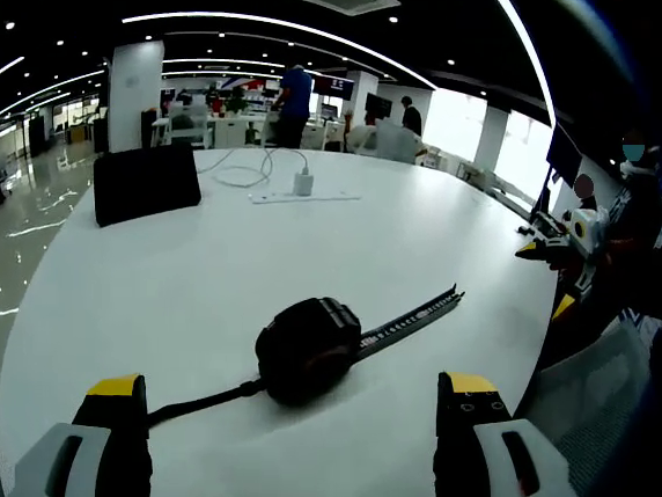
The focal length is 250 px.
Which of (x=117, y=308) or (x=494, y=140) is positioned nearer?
(x=117, y=308)

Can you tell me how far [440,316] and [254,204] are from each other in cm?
41.2

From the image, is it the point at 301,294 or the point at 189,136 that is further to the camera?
the point at 189,136

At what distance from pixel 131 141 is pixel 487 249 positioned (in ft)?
18.241

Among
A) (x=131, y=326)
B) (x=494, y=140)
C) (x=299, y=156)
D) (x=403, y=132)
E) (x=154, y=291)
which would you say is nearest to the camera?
(x=131, y=326)

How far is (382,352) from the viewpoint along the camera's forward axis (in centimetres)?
25.2

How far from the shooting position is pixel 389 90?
604.2 centimetres

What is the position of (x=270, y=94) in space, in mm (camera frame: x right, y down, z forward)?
(-1302, -3604, 4782)

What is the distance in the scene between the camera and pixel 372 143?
2.292 m

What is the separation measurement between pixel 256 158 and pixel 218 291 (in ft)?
2.289

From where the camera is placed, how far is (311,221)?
47.8 cm

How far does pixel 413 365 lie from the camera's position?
24.2 centimetres

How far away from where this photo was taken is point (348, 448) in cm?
15.5

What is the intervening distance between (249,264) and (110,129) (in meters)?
5.309

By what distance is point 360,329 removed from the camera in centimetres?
18.4

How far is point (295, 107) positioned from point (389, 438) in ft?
10.709

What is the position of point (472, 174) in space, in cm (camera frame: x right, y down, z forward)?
(273.9, -141.3, 398.5)

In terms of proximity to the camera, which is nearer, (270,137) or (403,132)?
(403,132)

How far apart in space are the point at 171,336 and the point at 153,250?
0.170 metres

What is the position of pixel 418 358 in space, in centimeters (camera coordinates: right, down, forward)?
(10.4, 12.5, 25.2)

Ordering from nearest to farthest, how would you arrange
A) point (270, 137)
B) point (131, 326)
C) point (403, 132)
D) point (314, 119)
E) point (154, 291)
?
1. point (131, 326)
2. point (154, 291)
3. point (403, 132)
4. point (270, 137)
5. point (314, 119)

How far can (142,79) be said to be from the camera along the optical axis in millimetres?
2812

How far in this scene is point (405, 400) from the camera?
0.204 metres
